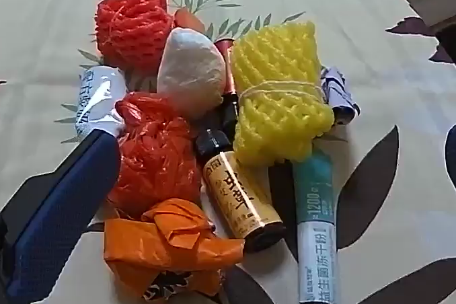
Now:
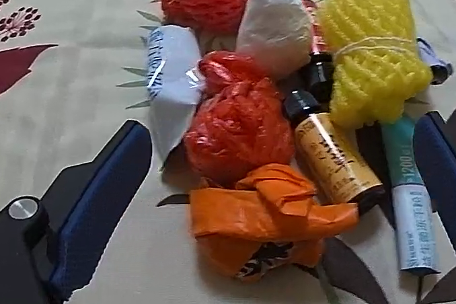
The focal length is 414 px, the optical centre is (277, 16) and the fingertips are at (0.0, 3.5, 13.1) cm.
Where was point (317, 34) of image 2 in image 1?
[235, 74]
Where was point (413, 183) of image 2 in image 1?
[319, 220]
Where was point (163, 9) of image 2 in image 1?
[99, 49]
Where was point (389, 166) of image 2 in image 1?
[297, 203]
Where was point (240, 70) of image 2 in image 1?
[154, 110]
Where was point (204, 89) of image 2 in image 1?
[122, 127]
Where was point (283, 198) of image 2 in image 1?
[173, 231]
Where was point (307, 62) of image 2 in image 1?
[220, 103]
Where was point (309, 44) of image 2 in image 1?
[223, 85]
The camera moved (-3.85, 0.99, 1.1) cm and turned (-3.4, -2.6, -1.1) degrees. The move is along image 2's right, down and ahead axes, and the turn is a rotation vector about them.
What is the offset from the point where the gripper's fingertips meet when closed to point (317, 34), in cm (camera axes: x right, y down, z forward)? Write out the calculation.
Match in image 1: (235, 74)
Lens distortion: small
Without the rotation = (235, 74) rotated by (3.4, 2.6, 1.1) degrees = (253, 48)
Shift in x = 253 - 317 = -64 px
Pixels from centre = 253 - 277 = -24 px
Depth = (focal length · move right - pixels from centre · move ahead) / shift = (414 · (-3.85) - (-24) · 1.1) / (-64) = (-1593.9 - (-26.4)) / (-64) = -1567.5 / (-64) = 24.5 cm
Right of the camera = (x - centre x) · depth / focal length = (317 - 277) · 24.5 / 414 = 2.4 cm
Down from the camera = (y - centre y) · depth / focal length = (34 - 16) · 24.5 / 414 = 1.1 cm
Offset = (right, down, depth) - fingertips = (2.4, 1.1, 24.5) - (0.0, 3.5, 13.1) = (2.4, -2.4, 11.4) cm
Between the fingers? no
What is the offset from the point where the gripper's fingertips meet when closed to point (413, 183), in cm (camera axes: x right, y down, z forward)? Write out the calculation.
Match in image 1: (319, 220)
Lens distortion: too large to triangulate
Depth ≈ 18.0 cm
Right of the camera ≈ 6.5 cm
Down from the camera ≈ 8.1 cm
Offset = (right, down, depth) - fingertips = (6.5, 8.1, 18.0) - (0.0, 3.5, 13.1) = (6.5, 4.6, 4.9) cm
Between the fingers? no
